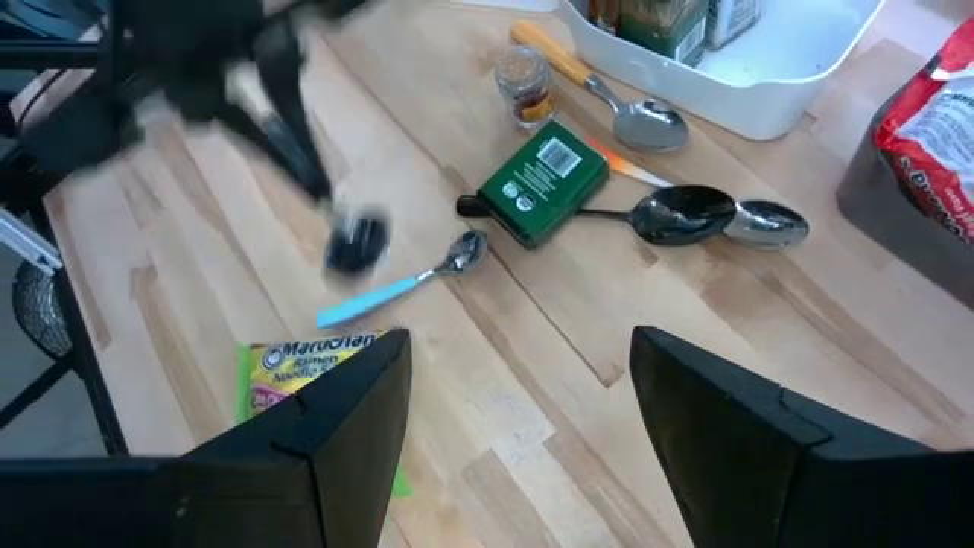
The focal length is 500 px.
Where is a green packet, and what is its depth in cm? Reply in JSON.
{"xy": [279, 366], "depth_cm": 37.2}
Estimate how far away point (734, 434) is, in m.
0.076
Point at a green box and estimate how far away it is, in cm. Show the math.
Position in the image: (553, 175)
Opposite edges: (502, 224), (585, 145)
Apparent span = √((585 − 502)² + (224 − 145)²) = 115 px
True span ≈ 8.1 cm
Distance from the camera = focal length × true span / apparent span = 500 × 8.1 / 115 = 35.2 cm
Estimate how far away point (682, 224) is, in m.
0.326
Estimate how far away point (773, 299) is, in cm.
31.9
